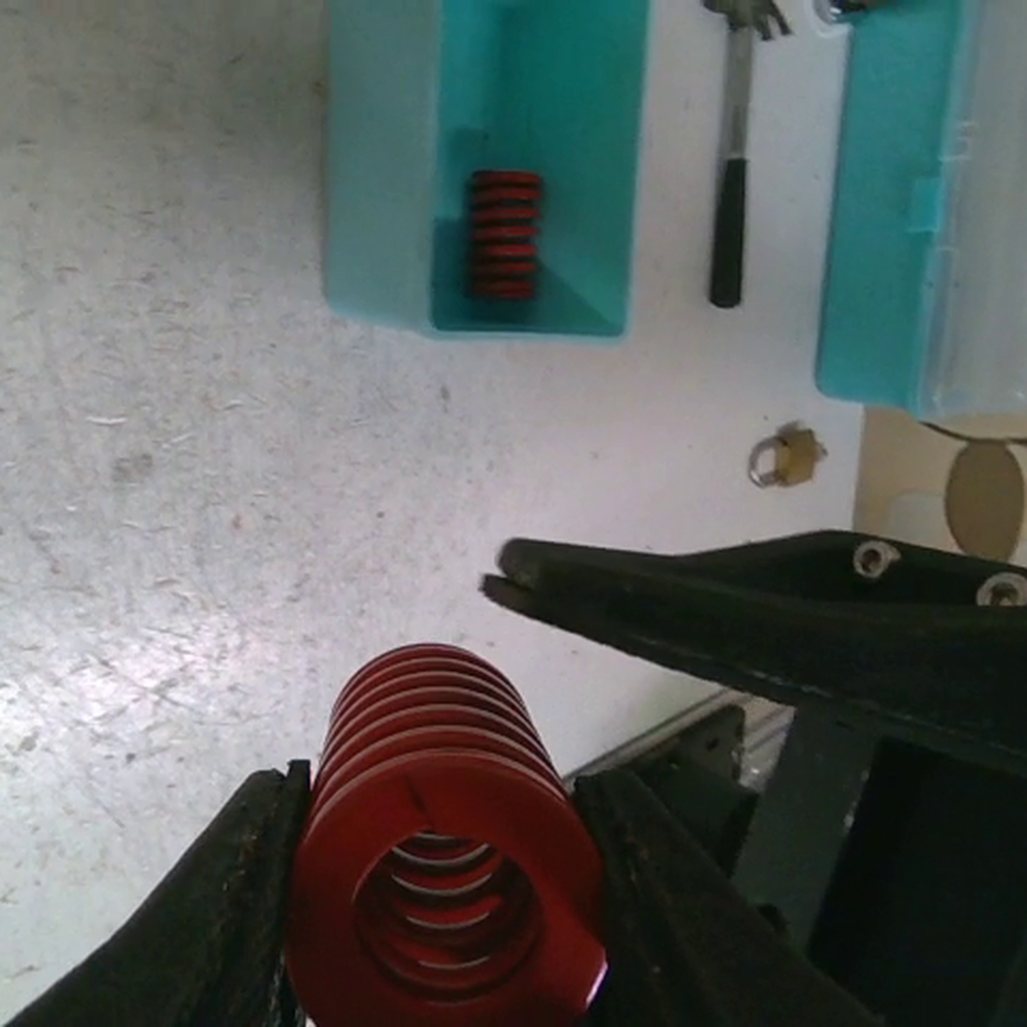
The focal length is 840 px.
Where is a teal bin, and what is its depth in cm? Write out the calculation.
Position in the image: (570, 101)
Opposite edges: (327, 164), (635, 169)
Span in the image = √((635 − 327)² + (169 − 164)²) = 308 px
Real span ≈ 12.0 cm
Distance = focal length × real span / span in the image = 840 × 12.0 / 308 = 32.7 cm
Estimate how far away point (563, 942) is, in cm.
7.9
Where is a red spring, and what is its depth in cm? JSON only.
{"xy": [446, 871], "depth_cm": 9.4}
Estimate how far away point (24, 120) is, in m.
0.252
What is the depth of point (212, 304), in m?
0.301
